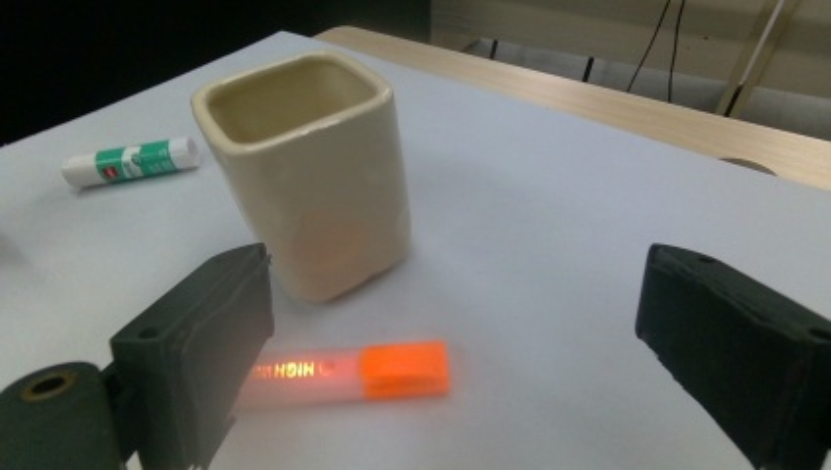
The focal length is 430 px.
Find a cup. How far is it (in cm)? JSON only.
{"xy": [314, 185], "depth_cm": 18.4}
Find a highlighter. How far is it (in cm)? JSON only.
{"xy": [363, 373], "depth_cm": 19.6}
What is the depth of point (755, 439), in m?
0.068
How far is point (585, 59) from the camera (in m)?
1.849
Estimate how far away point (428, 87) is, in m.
0.417
